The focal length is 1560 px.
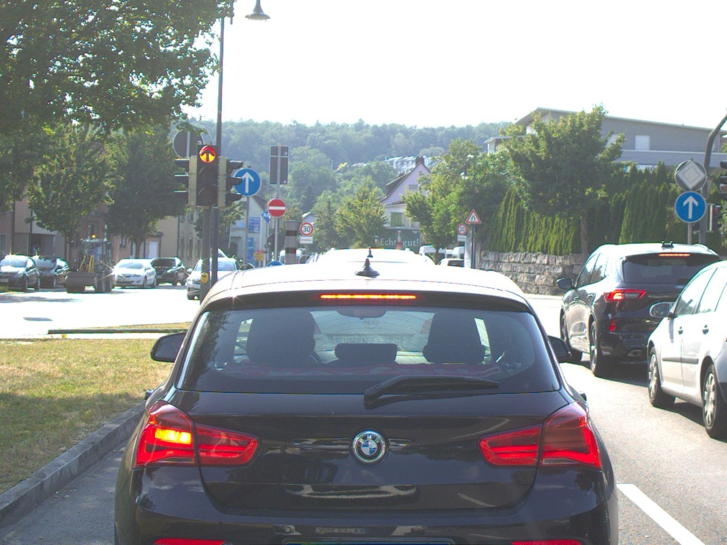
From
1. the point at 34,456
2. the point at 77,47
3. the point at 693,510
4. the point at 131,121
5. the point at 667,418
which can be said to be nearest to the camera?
the point at 693,510

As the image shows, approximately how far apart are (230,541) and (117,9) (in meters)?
11.9

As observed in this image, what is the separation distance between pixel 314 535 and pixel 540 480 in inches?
28.5

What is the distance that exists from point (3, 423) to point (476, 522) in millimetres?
8200

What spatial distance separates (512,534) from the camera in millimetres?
4802

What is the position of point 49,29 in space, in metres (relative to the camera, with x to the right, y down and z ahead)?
(-3.07, -2.36, 15.23)

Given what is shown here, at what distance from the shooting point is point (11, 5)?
49.5ft

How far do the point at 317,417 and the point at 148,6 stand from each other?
39.8 feet

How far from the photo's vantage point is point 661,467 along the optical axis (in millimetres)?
10975

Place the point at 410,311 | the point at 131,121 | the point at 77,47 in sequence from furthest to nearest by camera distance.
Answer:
the point at 131,121 > the point at 77,47 > the point at 410,311

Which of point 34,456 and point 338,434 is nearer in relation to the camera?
point 338,434

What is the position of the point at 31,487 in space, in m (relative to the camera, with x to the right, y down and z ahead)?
(-1.94, 1.25, 9.12)

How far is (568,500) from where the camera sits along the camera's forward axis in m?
4.90

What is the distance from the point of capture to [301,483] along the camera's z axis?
4845 mm

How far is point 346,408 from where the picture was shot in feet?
16.3

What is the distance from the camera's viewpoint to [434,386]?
210 inches

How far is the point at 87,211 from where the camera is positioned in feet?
253

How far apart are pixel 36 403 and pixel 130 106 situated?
4237 mm

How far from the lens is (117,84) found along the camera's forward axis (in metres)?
16.1

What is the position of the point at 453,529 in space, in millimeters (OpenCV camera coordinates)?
(279, 792, 4824)

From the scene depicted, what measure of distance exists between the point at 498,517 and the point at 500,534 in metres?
0.06

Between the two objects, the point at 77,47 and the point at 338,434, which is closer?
the point at 338,434

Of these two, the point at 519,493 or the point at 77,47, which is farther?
the point at 77,47
